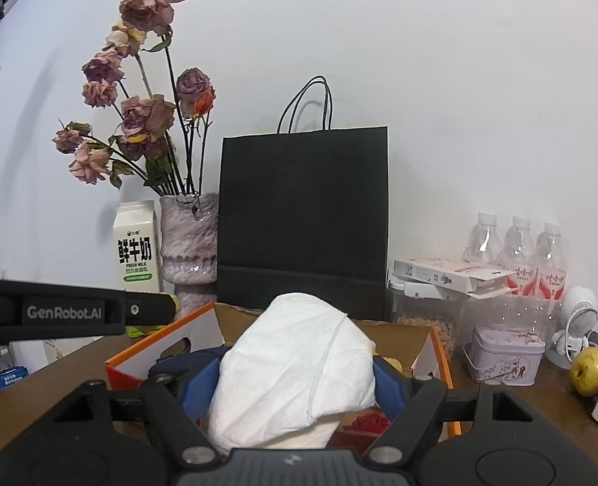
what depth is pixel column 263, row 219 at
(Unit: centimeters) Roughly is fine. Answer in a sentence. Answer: Seen from the camera, pixel column 263, row 219 lies at a depth of 45 centimeters.
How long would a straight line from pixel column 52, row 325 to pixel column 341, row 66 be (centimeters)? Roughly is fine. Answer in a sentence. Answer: The actual distance between pixel column 52, row 325 and pixel column 341, row 66 is close to 56 centimeters.
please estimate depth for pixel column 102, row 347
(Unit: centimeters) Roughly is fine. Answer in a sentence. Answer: The distance from the camera to pixel column 102, row 347 is 44 centimeters.
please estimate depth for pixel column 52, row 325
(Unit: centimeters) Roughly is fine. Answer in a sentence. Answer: The z-distance from the camera to pixel column 52, row 325 is 8 centimeters.
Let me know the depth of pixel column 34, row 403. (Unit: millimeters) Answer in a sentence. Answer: From the viewpoint of this photo, pixel column 34, row 403 is 259 millimeters away.
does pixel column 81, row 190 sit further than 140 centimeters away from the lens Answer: No.
